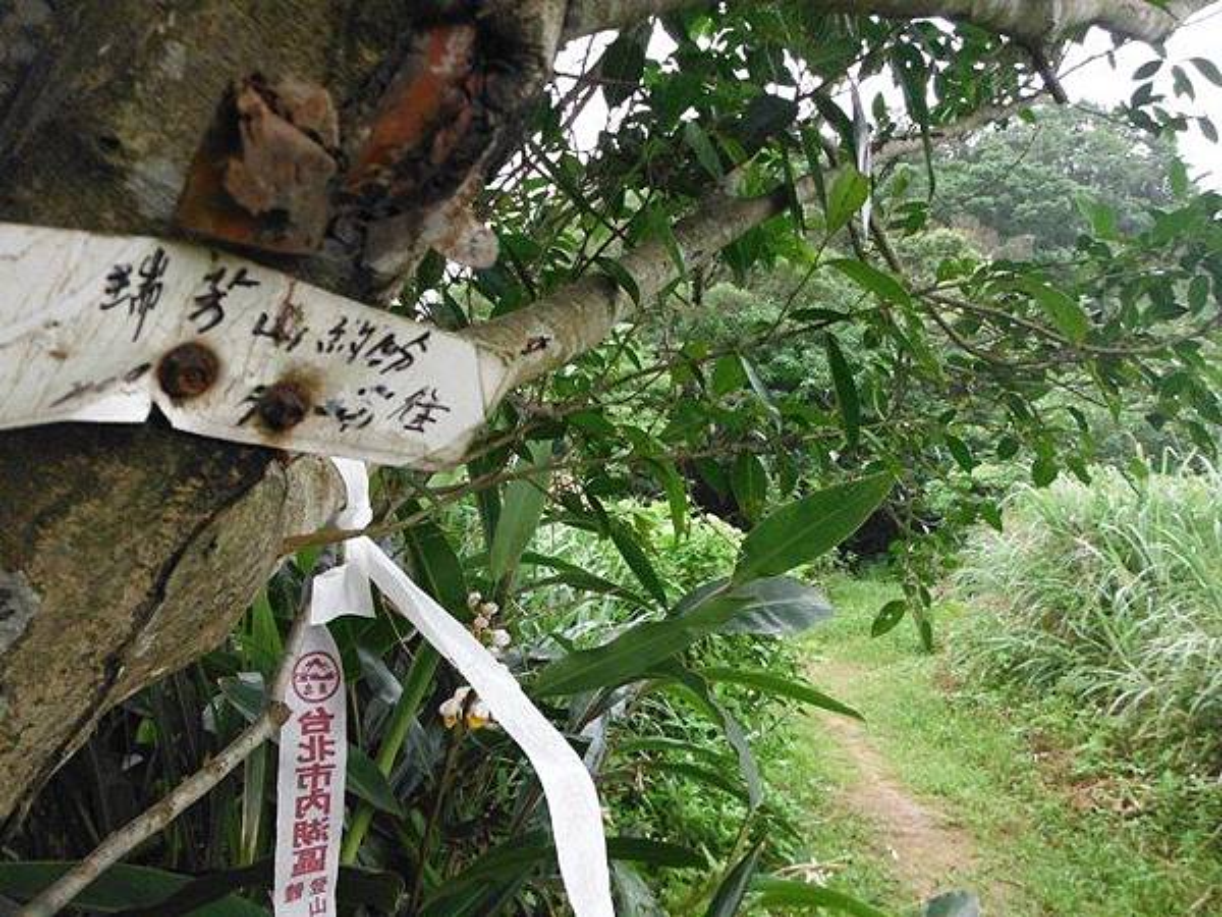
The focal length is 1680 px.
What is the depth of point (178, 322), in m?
0.717
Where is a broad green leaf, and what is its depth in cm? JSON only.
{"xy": [779, 687], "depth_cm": 125.0}
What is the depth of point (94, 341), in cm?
70.2
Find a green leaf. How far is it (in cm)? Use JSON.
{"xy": [685, 630], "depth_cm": 111.7}
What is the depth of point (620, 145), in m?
1.131
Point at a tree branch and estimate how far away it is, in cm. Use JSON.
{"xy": [650, 274], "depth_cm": 103.9}
